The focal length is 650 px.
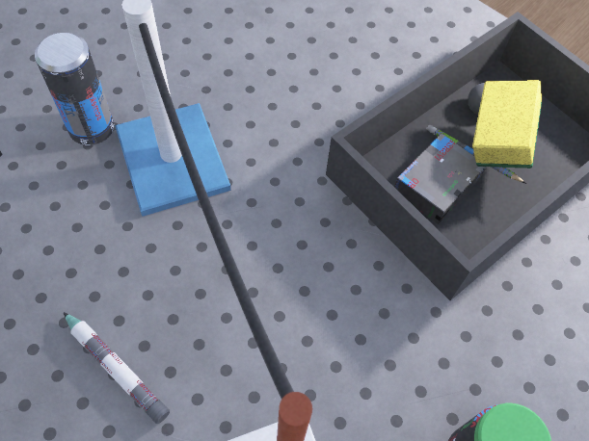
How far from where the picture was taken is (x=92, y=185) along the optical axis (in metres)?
0.730

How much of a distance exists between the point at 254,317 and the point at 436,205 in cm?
37.1

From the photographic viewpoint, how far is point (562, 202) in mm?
718

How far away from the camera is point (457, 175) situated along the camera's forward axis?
2.350 feet

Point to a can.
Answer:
(75,88)

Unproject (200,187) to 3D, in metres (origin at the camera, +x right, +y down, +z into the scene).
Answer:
(-0.070, -0.025, 0.478)

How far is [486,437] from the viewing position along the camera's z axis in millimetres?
511

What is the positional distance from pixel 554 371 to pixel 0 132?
66.7 centimetres

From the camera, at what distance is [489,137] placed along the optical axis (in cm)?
69.1

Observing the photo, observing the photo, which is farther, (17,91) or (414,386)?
(17,91)

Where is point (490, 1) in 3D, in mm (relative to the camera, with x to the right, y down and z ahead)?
(618, -692, 2039)

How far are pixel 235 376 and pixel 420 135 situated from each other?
0.360 meters

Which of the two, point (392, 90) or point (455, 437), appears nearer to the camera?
point (455, 437)

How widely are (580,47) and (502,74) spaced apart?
132.6 centimetres

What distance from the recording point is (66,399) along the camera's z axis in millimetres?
617

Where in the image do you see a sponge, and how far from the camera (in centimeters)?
(507, 124), 69.1 centimeters

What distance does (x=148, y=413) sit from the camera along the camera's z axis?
60.0 centimetres

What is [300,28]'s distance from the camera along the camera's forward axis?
85.6 cm

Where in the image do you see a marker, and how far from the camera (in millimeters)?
(118, 370), 615 millimeters

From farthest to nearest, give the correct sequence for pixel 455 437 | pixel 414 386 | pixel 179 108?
pixel 179 108, pixel 414 386, pixel 455 437
